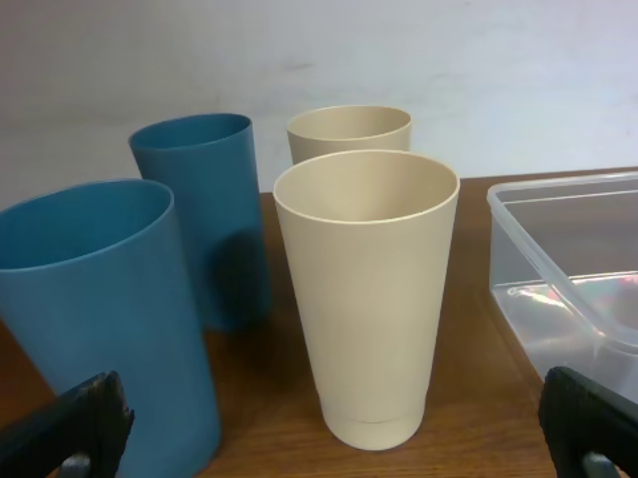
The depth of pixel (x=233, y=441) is 28 cm.
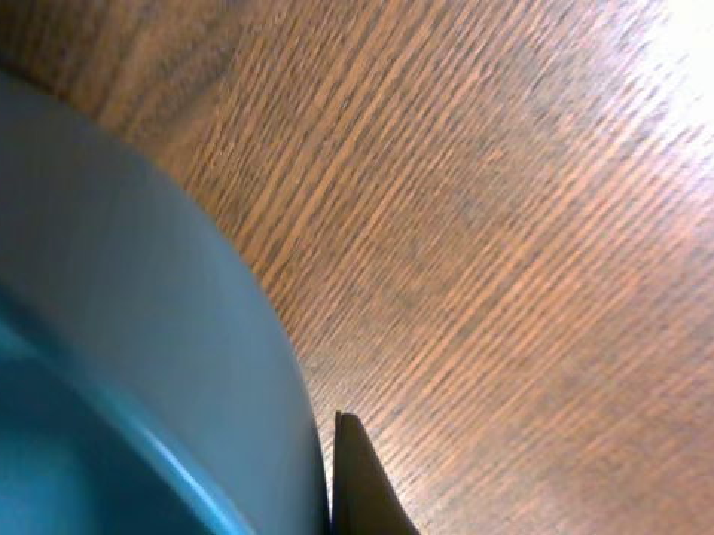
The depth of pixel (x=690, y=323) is 11 cm.
